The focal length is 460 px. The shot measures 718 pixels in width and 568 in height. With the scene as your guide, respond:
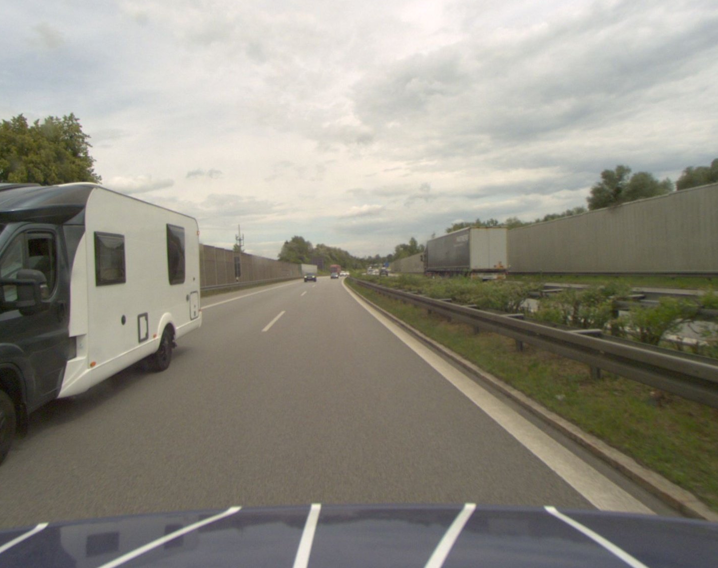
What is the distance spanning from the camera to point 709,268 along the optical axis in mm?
22355

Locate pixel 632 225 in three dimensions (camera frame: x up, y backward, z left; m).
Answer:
(3.31, -27.26, -15.19)

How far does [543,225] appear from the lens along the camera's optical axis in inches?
1492

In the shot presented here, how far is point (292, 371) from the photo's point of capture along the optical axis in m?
7.51

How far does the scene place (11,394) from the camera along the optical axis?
12.1 ft

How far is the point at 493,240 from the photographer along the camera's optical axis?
29696 millimetres

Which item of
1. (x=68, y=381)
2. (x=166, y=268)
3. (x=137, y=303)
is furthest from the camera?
(x=166, y=268)

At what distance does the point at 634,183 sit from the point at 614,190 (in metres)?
2.79

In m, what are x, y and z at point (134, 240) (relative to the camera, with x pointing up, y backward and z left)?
(0.59, -5.93, 3.08)

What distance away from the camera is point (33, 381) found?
12.8 ft

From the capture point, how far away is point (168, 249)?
716 cm

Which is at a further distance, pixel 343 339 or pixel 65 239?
pixel 343 339

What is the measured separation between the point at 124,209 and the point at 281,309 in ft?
46.9

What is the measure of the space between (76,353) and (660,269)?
27.9 meters

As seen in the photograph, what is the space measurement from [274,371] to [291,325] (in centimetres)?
623

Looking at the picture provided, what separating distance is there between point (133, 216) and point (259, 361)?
3.66m

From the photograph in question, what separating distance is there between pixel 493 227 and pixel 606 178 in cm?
5804

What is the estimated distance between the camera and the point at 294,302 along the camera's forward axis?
924 inches

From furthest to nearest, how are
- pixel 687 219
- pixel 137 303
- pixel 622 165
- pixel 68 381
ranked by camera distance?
pixel 622 165, pixel 687 219, pixel 137 303, pixel 68 381

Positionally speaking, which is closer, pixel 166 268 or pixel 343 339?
pixel 166 268

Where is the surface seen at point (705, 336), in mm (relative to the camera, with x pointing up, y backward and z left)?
(-540, -5138, -3564)

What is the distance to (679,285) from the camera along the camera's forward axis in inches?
830

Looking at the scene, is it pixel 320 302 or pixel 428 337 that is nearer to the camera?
pixel 428 337
